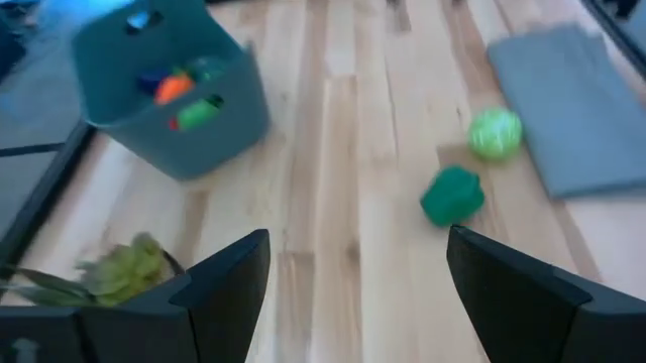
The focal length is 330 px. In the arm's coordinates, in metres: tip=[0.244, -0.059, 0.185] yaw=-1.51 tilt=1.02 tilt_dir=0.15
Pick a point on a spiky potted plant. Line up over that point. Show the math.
Spiky potted plant: at (137, 265)
Where the gripper would land: (375, 356)
Gap right in the picture ~ -0.182 m
Gap up in the picture ~ 0.057 m
Picture right, in the arm's axes = (cos(yaw), sin(yaw)) = (cos(-1.51), sin(-1.51)) = (0.061, -0.998)
Picture up, in the arm's axes = (-sin(yaw), cos(yaw)) = (0.998, 0.061)
Move = gap right * picture right + gap up * picture up = -0.182 * (0.061, -0.998) + 0.057 * (0.998, 0.061) = (0.046, 0.185) m
Target = tip + move = (0.244, -0.059) + (0.046, 0.185) = (0.290, 0.126) m
Length of the move = sqrt(0.046**2 + 0.185**2) = 0.191 m
Lined up already (within 0.02 m)? 0.191 >= 0.02, so no
